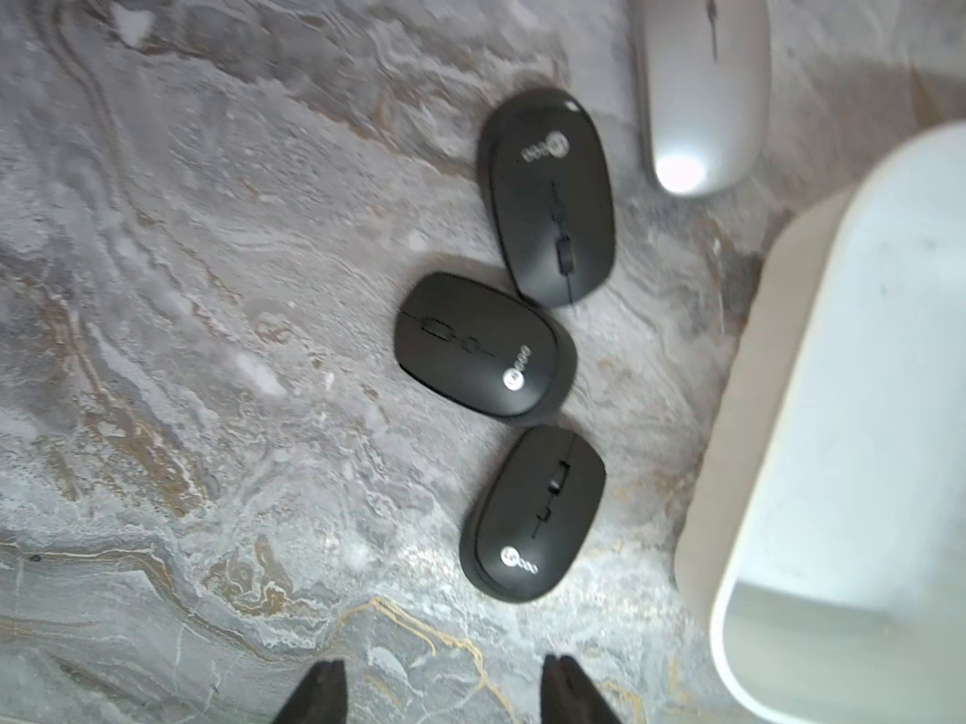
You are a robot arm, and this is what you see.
How far does the arm still need to advance before the fingertips are even with the storage box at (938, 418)? Report lengths in inches. Just the number.
6.2
How far is it from the fingertips to the silver mouse? Report lengths in inches. Just the number.
10.0
Relative to the gripper, how far over to the left or right is the storage box? Report lengths in inches.
right 10.5
